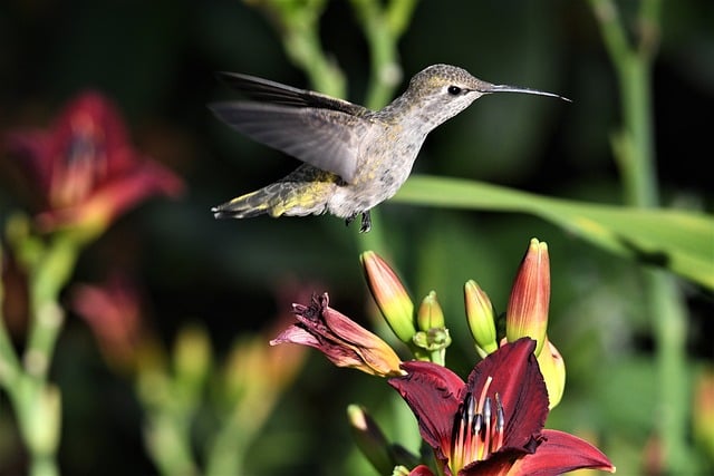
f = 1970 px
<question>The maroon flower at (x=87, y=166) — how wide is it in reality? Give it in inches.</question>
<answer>3.1 inches</answer>
